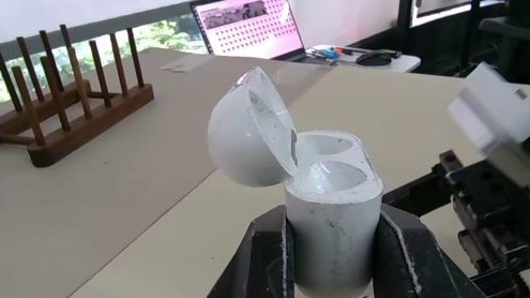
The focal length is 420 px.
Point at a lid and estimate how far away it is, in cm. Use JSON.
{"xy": [252, 134], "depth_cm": 7.8}
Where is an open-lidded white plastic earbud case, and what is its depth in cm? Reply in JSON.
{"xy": [333, 187], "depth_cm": 8.7}
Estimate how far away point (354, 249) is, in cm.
8.5
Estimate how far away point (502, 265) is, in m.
0.195
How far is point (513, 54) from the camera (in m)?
1.085
